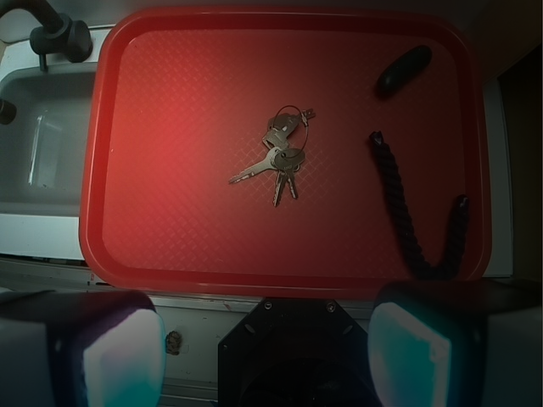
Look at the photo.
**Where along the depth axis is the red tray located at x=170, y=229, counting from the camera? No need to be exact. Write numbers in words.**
Twenty-nine centimetres.

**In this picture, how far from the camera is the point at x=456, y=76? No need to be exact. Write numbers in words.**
Thirty centimetres.

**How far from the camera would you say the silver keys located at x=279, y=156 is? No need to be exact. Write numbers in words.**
Twenty-nine centimetres.

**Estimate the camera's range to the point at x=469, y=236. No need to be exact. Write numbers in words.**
Twenty-eight centimetres.

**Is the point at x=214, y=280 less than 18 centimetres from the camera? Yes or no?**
No.

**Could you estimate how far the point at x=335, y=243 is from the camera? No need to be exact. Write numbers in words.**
Twenty-eight centimetres.

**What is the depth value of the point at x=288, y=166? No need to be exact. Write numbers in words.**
Twenty-nine centimetres.

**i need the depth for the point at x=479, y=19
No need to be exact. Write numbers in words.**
Twenty-eight centimetres.

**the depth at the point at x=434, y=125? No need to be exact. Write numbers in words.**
Twenty-nine centimetres.

